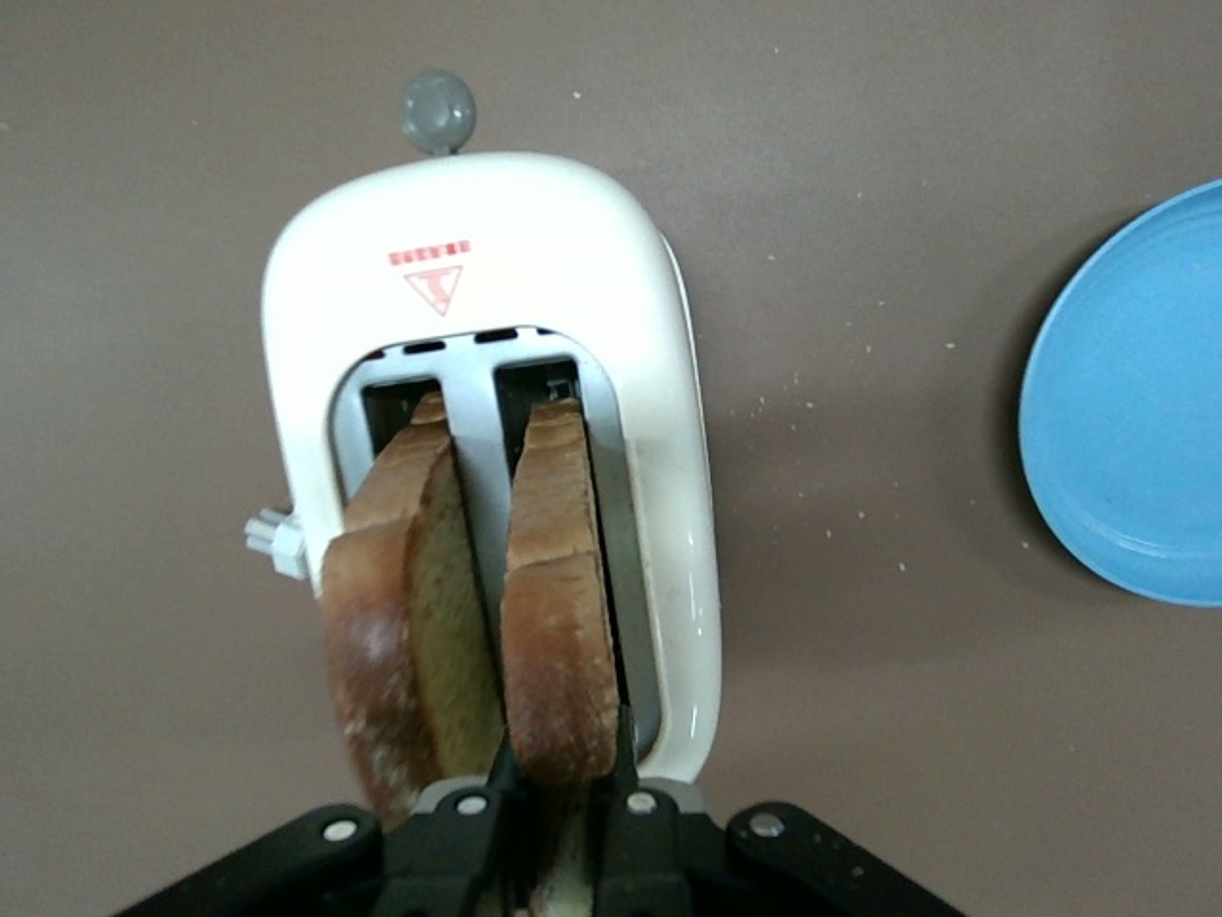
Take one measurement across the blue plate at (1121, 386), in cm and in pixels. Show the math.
Physical size ≈ 16.7 cm
Edges: (1120, 232), (1120, 585)
Apparent size = 585 - 232 = 353 px
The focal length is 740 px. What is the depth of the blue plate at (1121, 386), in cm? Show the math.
Distance from the camera = focal length · physical size / apparent size = 740 · 16.7 / 353 = 35.0 cm
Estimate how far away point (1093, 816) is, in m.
0.410
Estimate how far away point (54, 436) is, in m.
0.404
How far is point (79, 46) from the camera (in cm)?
35.7
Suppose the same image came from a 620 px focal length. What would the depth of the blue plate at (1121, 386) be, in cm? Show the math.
Distance from the camera = focal length · physical size / apparent size = 620 · 16.7 / 353 = 29.3 cm
